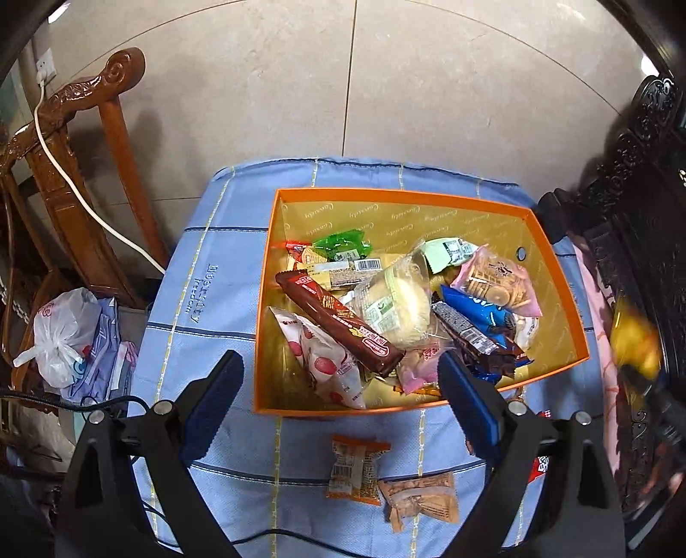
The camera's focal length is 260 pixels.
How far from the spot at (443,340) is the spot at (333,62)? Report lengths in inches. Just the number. 14.9
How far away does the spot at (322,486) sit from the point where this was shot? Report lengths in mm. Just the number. 216
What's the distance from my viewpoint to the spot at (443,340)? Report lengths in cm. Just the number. 21.2
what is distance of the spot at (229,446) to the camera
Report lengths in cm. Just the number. 22.9
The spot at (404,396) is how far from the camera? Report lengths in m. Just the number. 0.267
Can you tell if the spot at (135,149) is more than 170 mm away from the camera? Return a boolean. True
